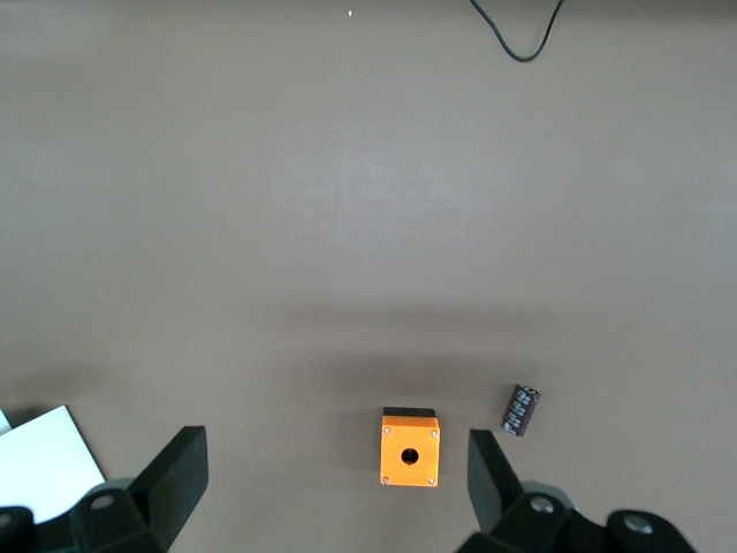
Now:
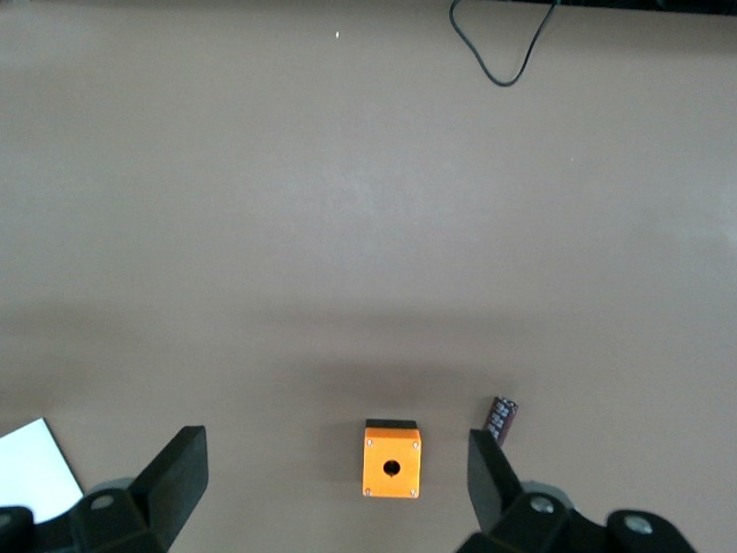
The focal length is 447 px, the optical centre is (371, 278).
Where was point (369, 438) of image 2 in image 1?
[386, 426]
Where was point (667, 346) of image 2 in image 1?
[698, 331]
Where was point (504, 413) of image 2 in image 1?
[526, 401]
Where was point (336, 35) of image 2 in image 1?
[350, 13]
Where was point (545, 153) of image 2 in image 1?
[568, 131]
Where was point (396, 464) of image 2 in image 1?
[414, 453]
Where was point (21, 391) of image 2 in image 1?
[43, 379]
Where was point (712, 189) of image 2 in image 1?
out of view
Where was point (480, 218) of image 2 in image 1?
[500, 200]
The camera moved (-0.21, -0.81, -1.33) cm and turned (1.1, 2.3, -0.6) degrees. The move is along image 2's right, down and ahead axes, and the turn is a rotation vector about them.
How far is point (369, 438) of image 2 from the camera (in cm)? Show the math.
Same point in image 1: (386, 426)
Lens distortion: small
Corrected for the turn = (386, 426) rotated by (-1.1, -2.3, 0.6) degrees = (366, 436)
Shift in x = 366 - 369 = -3 px, too small to triangulate
Depth by eye ≈ 56.6 cm
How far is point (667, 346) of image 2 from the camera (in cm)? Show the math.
Same point in image 1: (698, 331)
Lens distortion: small
Corrected for the turn = (698, 331) rotated by (-1.1, -2.3, 0.6) degrees = (671, 341)
Shift in y = 341 - 346 = -5 px, too small to triangulate
Depth by eye ≈ 61.1 cm
